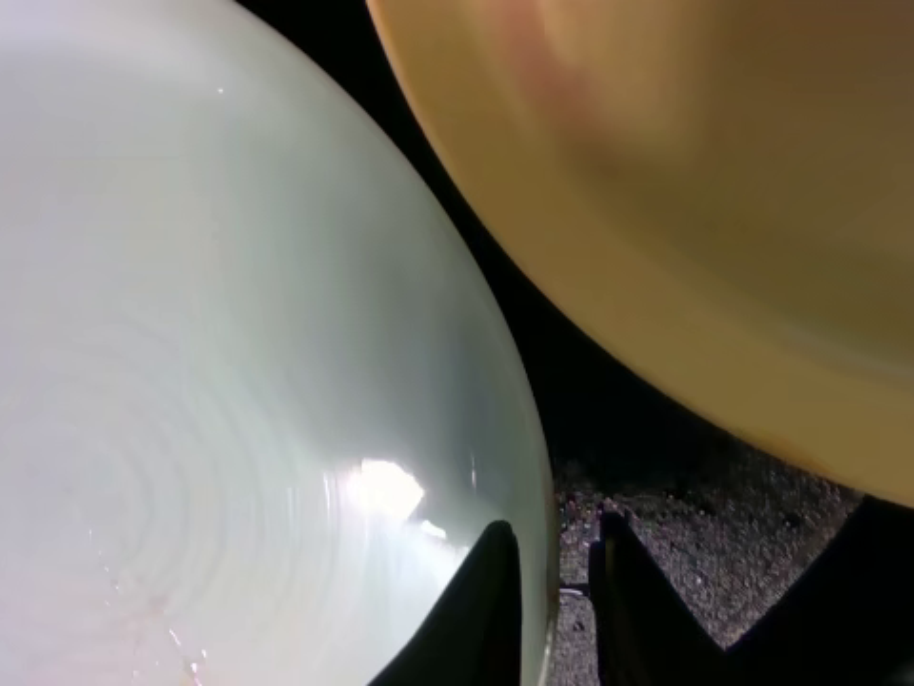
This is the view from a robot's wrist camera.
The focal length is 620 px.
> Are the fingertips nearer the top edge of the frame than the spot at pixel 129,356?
no
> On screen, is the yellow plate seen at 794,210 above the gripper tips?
yes
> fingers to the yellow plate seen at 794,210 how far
0.066m
